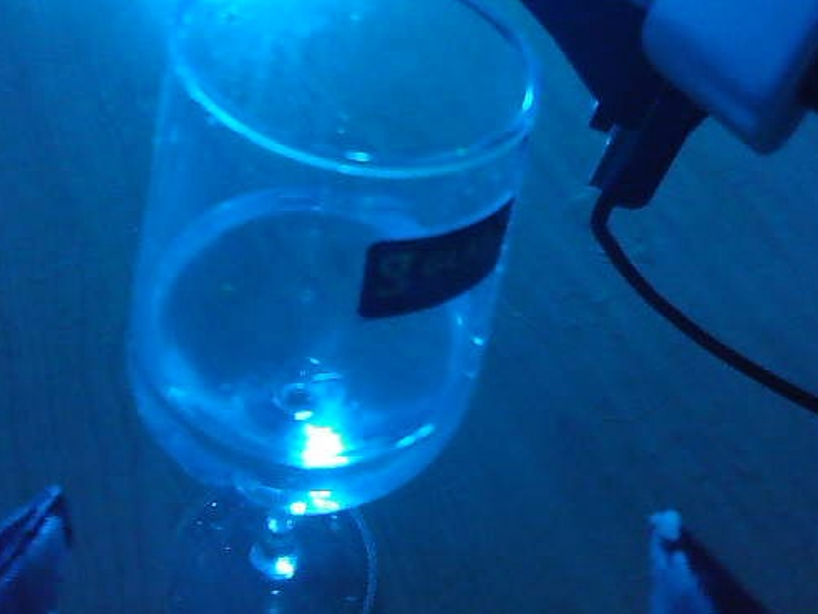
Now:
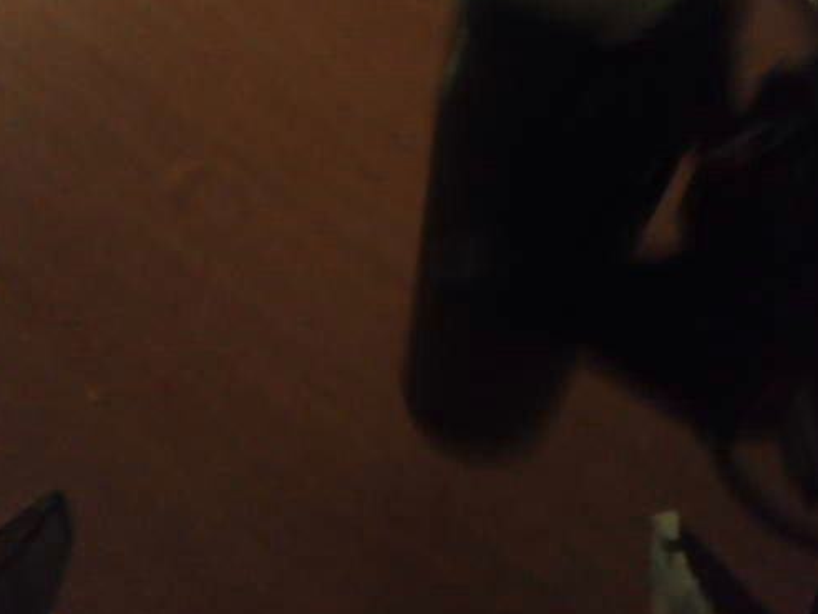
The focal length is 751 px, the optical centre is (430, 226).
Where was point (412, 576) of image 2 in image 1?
out of view
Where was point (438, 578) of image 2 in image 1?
out of view
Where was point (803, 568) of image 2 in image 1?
out of view
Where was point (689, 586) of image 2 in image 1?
on the gripper
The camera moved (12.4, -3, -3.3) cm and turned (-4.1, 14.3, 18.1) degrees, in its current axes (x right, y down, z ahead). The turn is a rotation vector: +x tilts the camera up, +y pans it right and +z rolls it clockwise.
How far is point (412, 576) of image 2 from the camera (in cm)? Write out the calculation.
In image 1: out of view, so can't triangulate
Depth ~ 33.3 cm
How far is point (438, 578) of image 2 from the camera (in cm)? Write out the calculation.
In image 1: out of view, so can't triangulate
Depth ~ 33.4 cm
